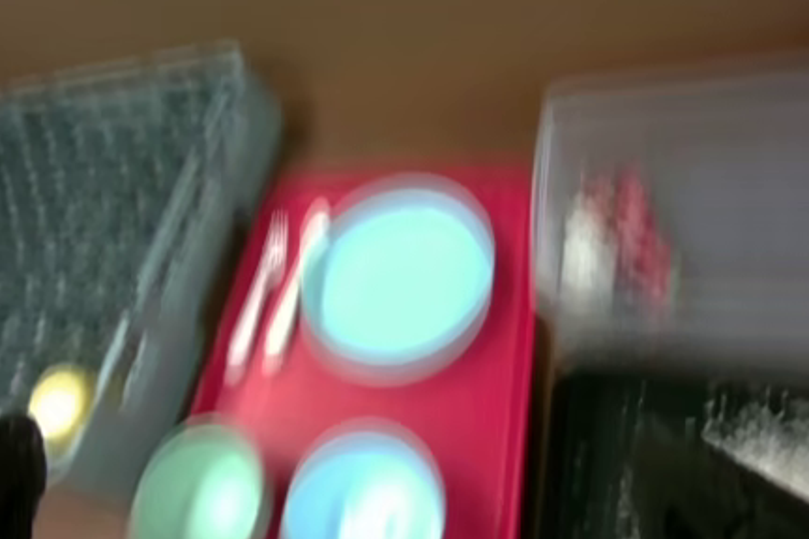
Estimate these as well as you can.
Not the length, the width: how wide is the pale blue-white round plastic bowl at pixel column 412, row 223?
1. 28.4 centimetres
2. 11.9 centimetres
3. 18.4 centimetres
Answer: 3. 18.4 centimetres
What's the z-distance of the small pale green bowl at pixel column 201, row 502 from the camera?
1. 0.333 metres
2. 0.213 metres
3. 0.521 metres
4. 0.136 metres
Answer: 3. 0.521 metres
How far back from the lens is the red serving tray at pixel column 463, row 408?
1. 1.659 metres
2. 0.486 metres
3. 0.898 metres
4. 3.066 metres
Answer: 2. 0.486 metres
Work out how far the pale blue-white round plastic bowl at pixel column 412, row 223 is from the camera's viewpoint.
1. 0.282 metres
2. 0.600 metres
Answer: 2. 0.600 metres
